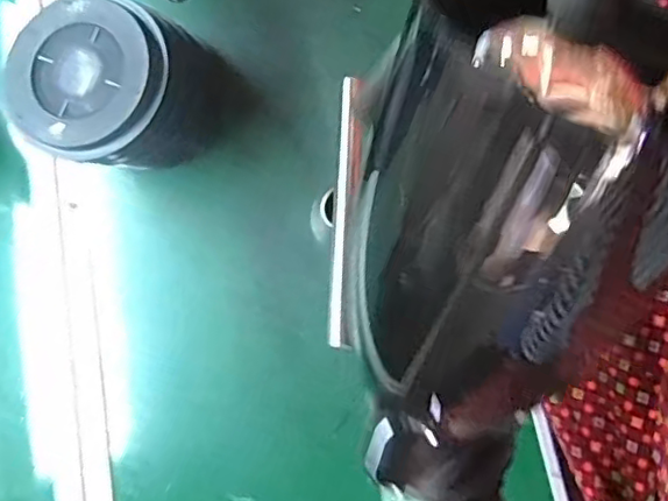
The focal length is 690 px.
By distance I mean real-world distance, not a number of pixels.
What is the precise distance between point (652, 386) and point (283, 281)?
0.283 metres

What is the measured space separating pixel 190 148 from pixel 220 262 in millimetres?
100

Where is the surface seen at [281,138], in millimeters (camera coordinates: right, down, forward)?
(-45, -101, 599)

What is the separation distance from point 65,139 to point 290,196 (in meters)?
0.183

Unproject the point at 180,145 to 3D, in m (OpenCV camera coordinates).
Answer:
(-0.128, -0.092, 0.587)

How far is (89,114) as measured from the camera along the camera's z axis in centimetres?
48.8

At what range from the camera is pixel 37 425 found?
60.5cm

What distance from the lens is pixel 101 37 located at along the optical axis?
486mm

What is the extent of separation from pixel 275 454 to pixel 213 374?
0.079 m

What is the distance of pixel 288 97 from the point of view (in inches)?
23.72

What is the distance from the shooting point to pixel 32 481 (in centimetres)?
60.2

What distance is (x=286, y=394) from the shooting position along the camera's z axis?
580 millimetres

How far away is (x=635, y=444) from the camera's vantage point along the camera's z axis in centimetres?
45.1

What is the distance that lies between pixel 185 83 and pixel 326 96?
4.75 inches

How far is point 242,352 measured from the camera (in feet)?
1.916

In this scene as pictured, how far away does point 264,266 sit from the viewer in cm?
58.1

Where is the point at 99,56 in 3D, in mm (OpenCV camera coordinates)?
(-166, -140, 487)

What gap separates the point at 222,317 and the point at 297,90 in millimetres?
202
